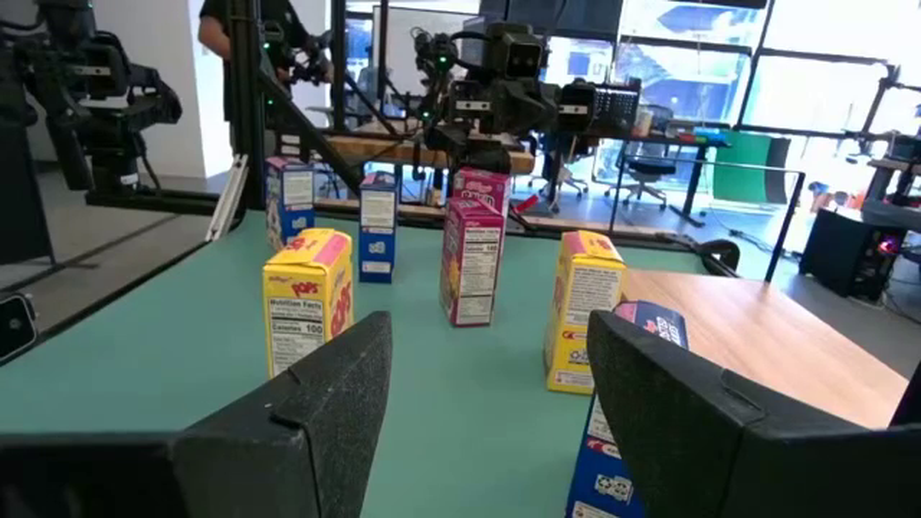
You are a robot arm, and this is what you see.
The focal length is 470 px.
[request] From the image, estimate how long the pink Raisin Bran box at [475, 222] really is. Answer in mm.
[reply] 129mm
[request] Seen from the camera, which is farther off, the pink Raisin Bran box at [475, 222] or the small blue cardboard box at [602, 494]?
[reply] The pink Raisin Bran box
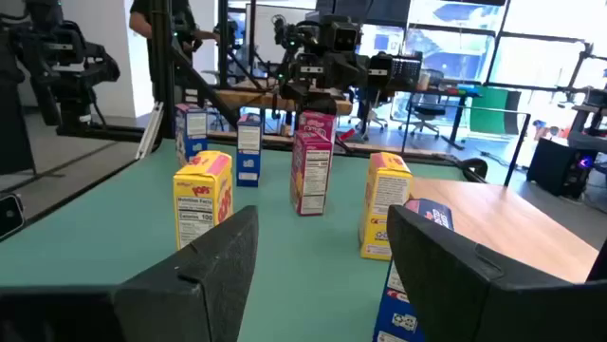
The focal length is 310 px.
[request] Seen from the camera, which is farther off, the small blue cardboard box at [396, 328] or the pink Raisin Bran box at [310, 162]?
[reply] The pink Raisin Bran box
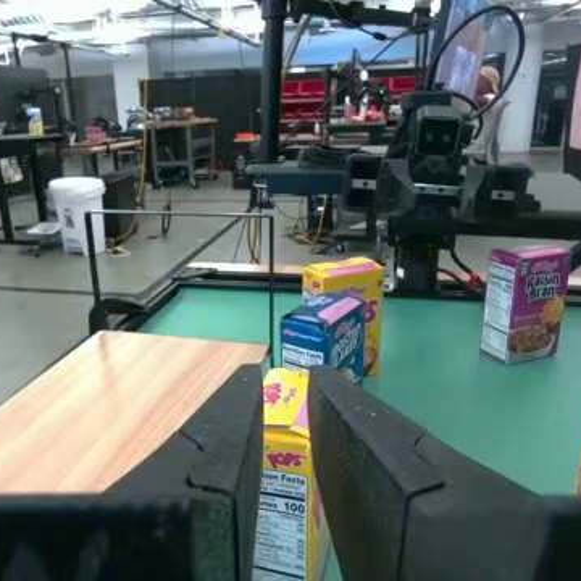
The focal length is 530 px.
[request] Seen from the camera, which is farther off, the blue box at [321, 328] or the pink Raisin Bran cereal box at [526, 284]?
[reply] The pink Raisin Bran cereal box
